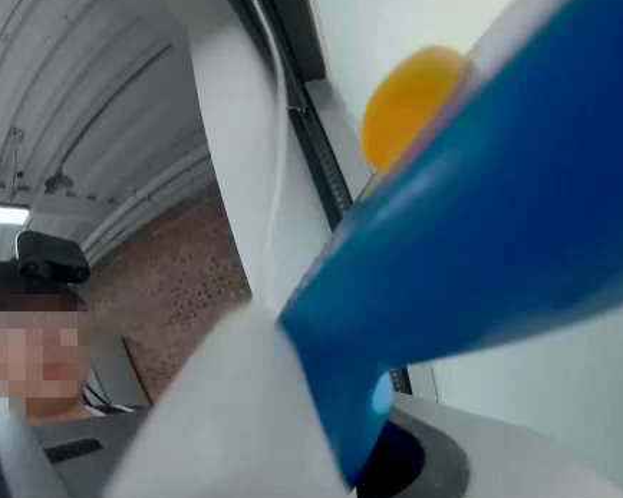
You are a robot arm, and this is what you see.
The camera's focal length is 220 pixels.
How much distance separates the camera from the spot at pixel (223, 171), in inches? around 22.2 inches
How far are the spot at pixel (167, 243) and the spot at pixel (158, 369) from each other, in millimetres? around 1468 millimetres
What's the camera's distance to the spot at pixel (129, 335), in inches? around 80.7 inches
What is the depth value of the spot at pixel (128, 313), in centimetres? around 204.9 centimetres
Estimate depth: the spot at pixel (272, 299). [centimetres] around 51.9 centimetres
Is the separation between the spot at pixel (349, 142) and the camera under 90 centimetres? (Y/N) Y
